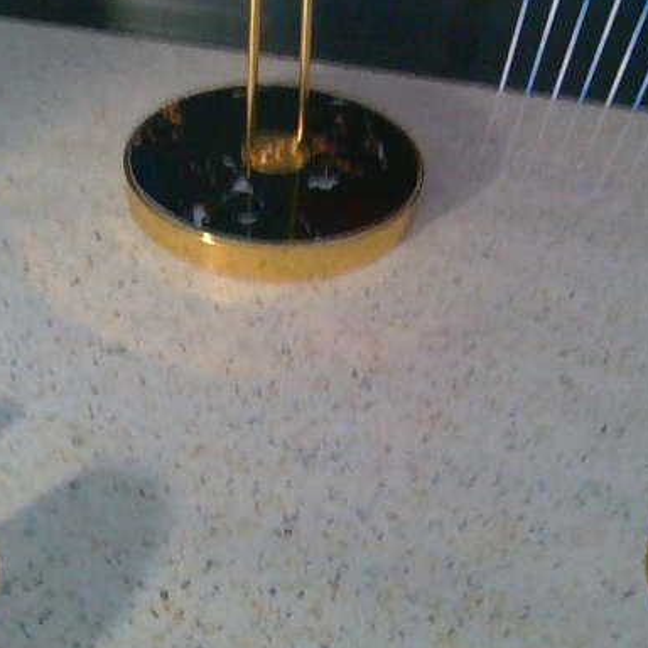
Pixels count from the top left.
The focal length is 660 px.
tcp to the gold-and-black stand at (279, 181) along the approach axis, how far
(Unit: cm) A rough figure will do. 25 cm
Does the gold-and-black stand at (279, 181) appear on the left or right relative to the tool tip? left
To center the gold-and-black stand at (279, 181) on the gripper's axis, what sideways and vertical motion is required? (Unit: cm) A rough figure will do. left 2 cm, then down 2 cm
